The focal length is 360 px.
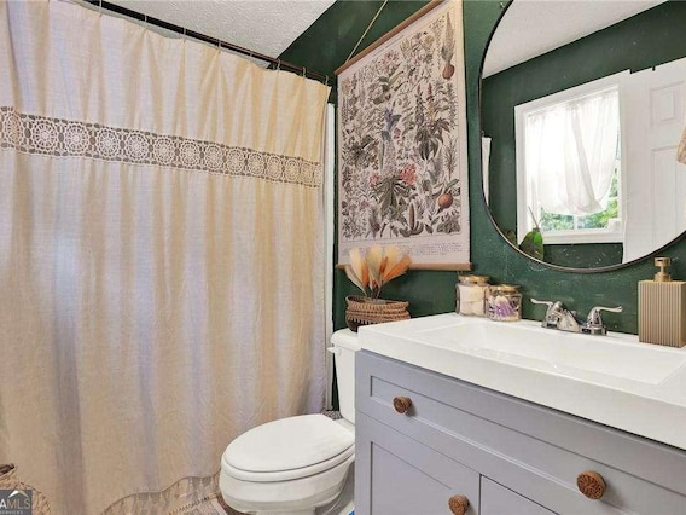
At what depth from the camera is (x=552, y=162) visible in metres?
1.10

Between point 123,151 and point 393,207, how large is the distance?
1.14 metres

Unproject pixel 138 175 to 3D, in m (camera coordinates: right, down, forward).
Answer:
(-0.84, -0.34, 1.48)

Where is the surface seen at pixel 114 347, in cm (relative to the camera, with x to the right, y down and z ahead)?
(-91, 36, 144)

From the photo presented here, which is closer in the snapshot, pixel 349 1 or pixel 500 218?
pixel 500 218

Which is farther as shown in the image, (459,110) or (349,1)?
(349,1)

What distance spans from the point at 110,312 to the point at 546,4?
1.87 metres

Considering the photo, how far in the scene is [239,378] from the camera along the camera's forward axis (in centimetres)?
170

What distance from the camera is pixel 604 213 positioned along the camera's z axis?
995 millimetres

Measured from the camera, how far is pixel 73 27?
135 centimetres

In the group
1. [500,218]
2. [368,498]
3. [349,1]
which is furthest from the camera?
[349,1]

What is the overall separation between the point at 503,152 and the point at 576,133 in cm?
22

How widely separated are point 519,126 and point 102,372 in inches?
69.9

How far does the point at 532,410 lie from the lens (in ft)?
2.14

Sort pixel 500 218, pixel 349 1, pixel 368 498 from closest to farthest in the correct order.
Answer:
pixel 368 498, pixel 500 218, pixel 349 1

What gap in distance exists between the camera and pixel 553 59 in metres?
1.10

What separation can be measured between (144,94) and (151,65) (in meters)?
0.13

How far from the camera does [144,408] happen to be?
150 centimetres

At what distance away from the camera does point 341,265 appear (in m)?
1.93

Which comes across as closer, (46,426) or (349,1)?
(46,426)

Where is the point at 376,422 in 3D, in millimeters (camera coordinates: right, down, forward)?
(90, 446, 976)

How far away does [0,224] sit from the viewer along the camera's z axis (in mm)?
1237

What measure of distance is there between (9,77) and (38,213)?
1.54ft
